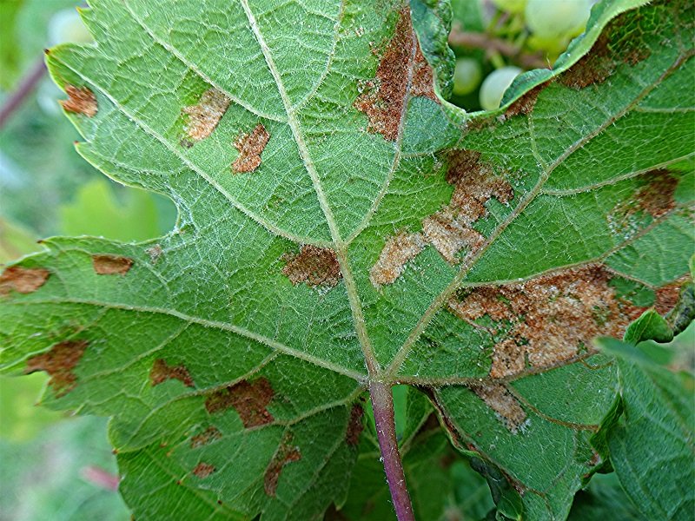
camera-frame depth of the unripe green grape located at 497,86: 20 centimetres
